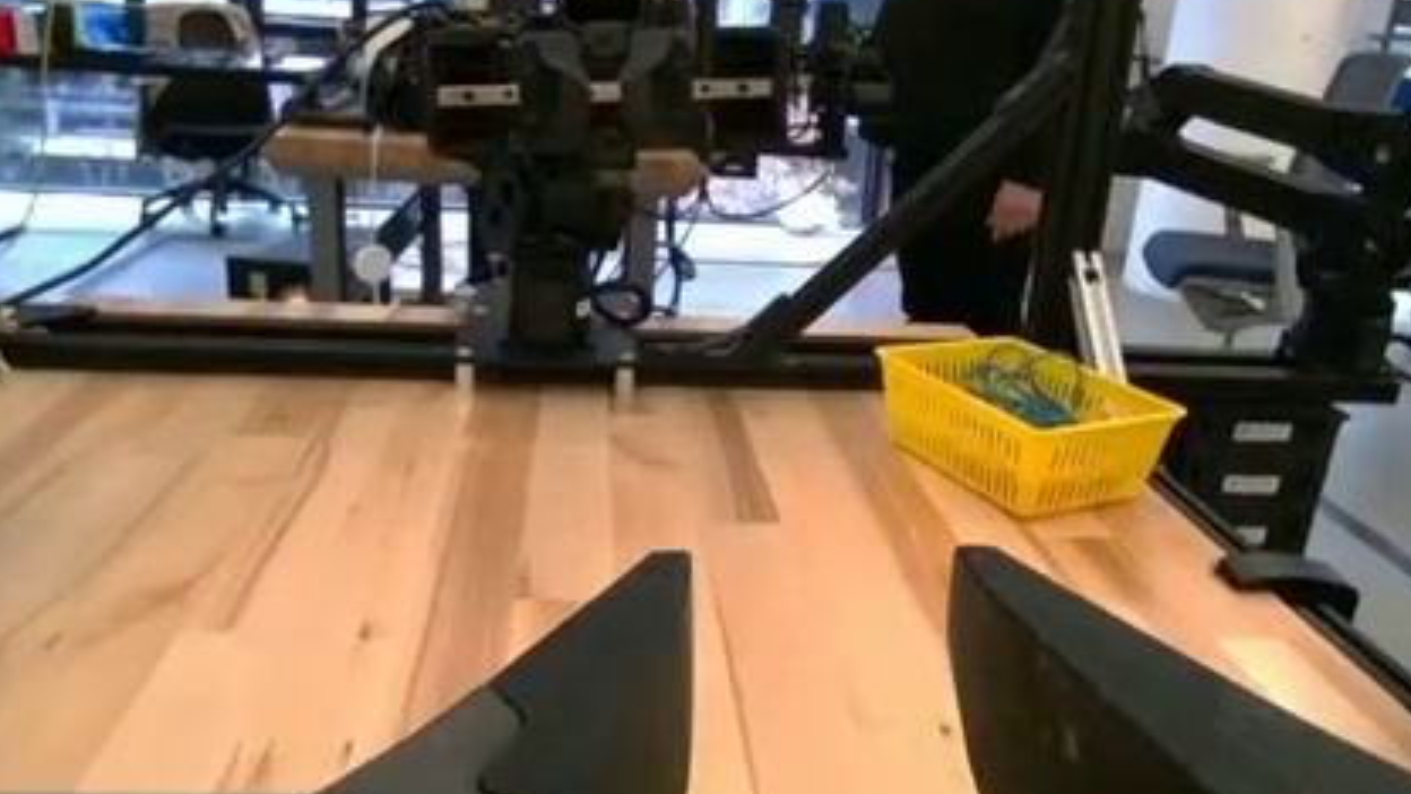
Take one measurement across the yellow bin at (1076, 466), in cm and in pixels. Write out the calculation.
Real size ≈ 16.5 cm
Opposite edges: (884, 365), (1148, 482)
Size in pixels = √((1148 − 884)² + (482 − 365)²) = 289 px
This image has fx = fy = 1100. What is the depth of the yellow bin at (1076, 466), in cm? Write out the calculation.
Depth = focal length × real size ÷ size in pixels = 1100 × 16.5 ÷ 289 = 62.8 cm
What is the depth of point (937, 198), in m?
0.749
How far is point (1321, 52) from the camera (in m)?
3.524
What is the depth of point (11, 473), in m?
0.565
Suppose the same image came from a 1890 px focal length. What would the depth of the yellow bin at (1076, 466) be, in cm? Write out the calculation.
Depth = focal length × real size ÷ size in pixels = 1890 × 16.5 ÷ 289 = 107.9 cm
